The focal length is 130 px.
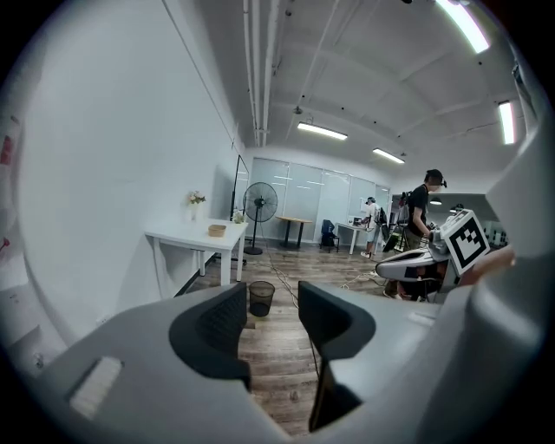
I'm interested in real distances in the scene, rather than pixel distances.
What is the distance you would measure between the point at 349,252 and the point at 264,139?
386.1cm

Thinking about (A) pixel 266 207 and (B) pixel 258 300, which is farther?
(A) pixel 266 207

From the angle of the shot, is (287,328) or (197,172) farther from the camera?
(197,172)

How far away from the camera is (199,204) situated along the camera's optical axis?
118.3cm

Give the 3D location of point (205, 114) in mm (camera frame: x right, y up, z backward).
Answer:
(-741, 1120, -1093)

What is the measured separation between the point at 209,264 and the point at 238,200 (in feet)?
3.74

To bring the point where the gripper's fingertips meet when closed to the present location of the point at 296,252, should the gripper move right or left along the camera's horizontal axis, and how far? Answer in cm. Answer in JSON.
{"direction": "right", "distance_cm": 50.2}

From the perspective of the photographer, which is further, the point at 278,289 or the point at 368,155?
the point at 368,155

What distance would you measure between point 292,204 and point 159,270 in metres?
3.57

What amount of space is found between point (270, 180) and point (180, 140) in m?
3.06

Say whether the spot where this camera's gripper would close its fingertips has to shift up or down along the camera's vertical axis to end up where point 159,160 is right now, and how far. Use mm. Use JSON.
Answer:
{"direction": "up", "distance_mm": 451}

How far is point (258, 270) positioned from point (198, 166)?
162.0cm

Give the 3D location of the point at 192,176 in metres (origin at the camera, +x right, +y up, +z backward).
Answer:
(-0.822, 0.424, -1.159)

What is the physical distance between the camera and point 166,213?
857 millimetres

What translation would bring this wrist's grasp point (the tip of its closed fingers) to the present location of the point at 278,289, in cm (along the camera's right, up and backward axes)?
(5.2, -82.8, -140.3)

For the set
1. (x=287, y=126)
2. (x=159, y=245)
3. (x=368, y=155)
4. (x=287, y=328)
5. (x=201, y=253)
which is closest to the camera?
(x=159, y=245)

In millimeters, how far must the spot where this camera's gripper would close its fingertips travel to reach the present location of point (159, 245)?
992

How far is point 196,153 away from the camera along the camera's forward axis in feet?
3.76

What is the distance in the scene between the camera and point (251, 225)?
12.669 feet

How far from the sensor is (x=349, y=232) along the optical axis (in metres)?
4.18

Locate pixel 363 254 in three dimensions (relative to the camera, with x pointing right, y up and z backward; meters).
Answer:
(2.475, -0.992, -3.131)

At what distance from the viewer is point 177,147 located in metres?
0.83

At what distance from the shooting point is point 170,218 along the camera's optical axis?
0.91 metres

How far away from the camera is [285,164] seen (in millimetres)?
3789

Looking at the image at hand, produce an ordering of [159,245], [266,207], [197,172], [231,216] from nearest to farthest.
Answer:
[159,245] < [197,172] < [231,216] < [266,207]

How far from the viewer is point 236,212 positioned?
4.692ft

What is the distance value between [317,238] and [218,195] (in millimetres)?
3243
